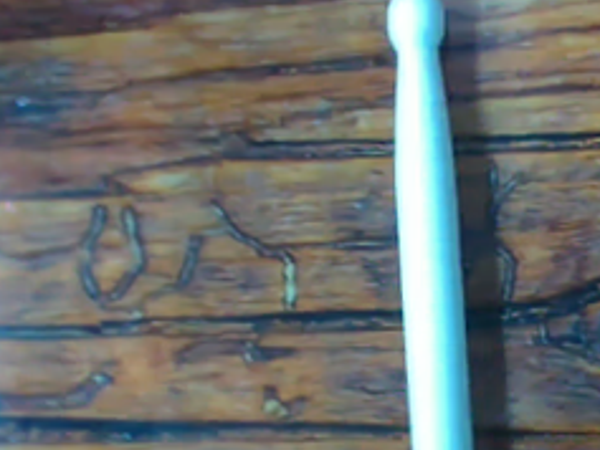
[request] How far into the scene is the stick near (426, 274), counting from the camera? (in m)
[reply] Approx. 0.263 meters
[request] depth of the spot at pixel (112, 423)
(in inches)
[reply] Approx. 12.0 inches
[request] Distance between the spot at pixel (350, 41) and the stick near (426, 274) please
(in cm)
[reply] Approx. 7.0 centimeters
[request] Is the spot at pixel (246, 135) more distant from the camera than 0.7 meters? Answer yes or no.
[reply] No
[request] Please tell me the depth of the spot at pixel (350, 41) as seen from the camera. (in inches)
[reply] Approx. 11.7 inches
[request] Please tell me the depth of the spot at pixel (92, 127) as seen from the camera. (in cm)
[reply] Approx. 31.3 centimeters
